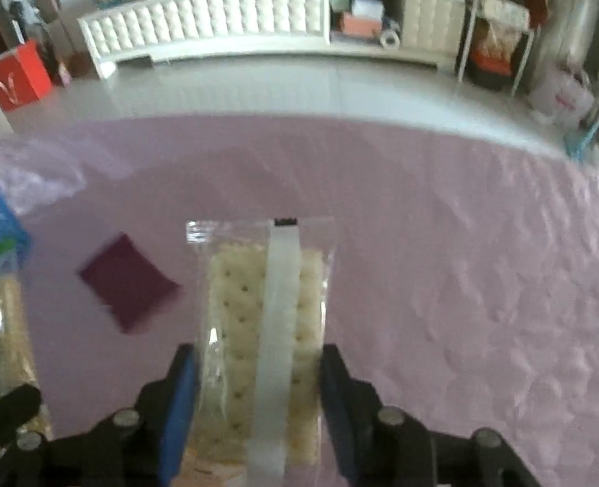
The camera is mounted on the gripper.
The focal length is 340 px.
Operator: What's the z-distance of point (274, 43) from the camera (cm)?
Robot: 130.7 cm.
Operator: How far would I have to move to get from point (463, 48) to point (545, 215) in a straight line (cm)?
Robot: 134.0 cm.
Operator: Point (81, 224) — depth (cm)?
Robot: 26.9 cm.
